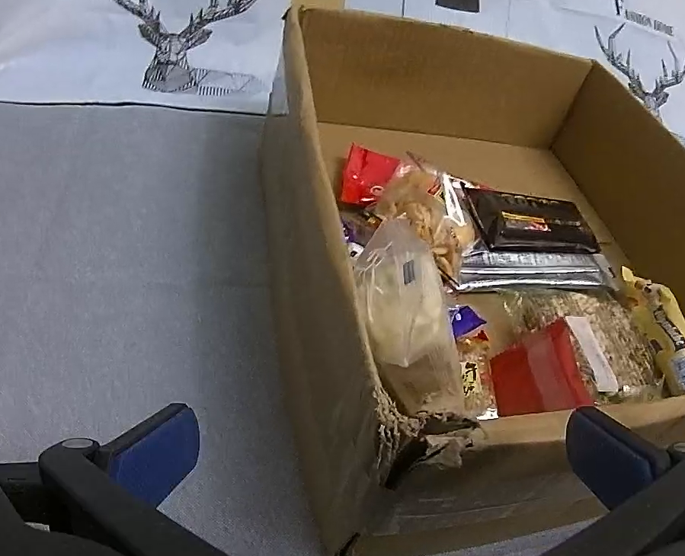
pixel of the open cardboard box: (310, 298)
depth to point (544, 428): 6.7 in.
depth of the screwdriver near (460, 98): Not in the image.
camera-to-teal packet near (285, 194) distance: Teal packet not visible.
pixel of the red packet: (543, 370)
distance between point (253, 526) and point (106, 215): 9.3 in.
